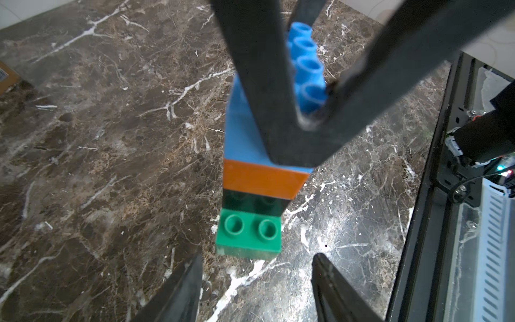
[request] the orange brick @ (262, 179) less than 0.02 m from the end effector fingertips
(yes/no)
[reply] No.
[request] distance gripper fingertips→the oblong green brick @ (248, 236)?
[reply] 1.9 cm in a straight line.
